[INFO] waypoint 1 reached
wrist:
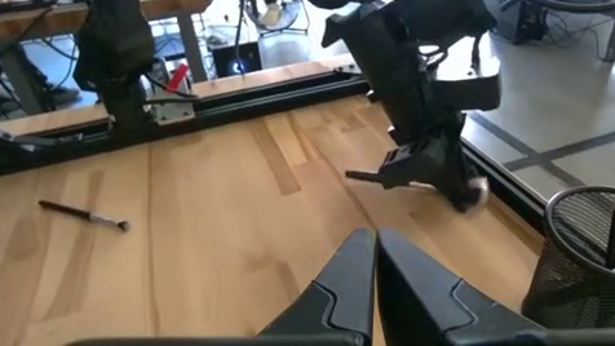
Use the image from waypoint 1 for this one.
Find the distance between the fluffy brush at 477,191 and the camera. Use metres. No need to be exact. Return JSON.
{"result_m": 0.42}
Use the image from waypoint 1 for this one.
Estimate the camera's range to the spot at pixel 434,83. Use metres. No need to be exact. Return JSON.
{"result_m": 0.37}
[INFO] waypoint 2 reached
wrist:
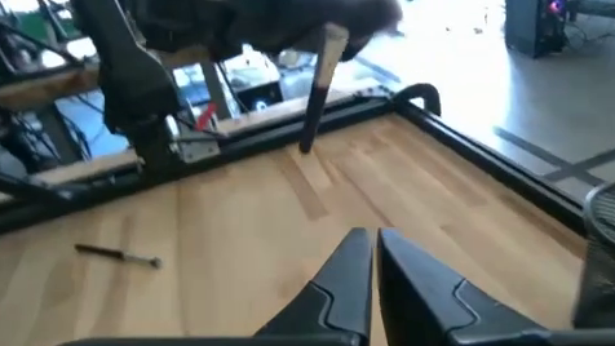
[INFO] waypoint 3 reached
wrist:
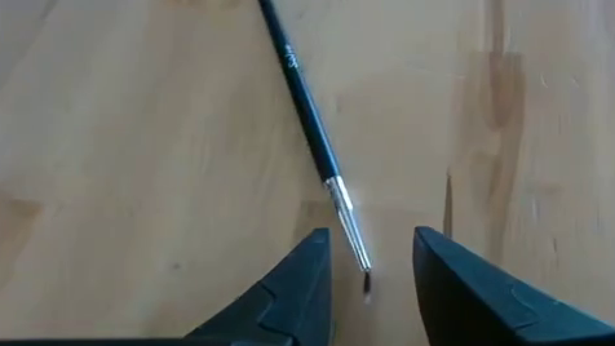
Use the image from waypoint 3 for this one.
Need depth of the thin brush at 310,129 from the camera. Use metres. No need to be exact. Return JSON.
{"result_m": 0.14}
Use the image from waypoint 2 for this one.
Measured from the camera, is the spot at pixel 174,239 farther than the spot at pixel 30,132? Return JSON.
{"result": false}
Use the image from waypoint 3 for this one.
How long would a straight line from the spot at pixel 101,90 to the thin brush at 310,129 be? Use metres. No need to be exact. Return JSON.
{"result_m": 0.09}
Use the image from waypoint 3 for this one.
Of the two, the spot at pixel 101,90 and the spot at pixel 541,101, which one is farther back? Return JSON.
{"result": "spot at pixel 101,90"}
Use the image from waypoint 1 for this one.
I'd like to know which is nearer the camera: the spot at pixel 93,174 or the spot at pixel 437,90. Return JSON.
{"result": "spot at pixel 437,90"}
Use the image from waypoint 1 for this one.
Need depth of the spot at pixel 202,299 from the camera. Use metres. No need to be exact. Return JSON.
{"result_m": 0.36}
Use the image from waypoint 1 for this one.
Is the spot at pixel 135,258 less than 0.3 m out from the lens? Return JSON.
{"result": false}
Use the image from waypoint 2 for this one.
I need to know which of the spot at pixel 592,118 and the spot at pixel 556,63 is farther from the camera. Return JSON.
{"result": "spot at pixel 556,63"}
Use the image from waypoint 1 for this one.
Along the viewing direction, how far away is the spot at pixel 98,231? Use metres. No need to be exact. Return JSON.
{"result_m": 0.45}
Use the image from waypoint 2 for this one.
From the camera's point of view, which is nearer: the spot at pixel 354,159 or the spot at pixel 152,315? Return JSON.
{"result": "spot at pixel 152,315"}
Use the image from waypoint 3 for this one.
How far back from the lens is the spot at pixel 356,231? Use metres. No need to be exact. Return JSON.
{"result_m": 0.12}
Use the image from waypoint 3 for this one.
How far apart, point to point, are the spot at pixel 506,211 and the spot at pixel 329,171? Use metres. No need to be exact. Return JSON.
{"result_m": 0.05}
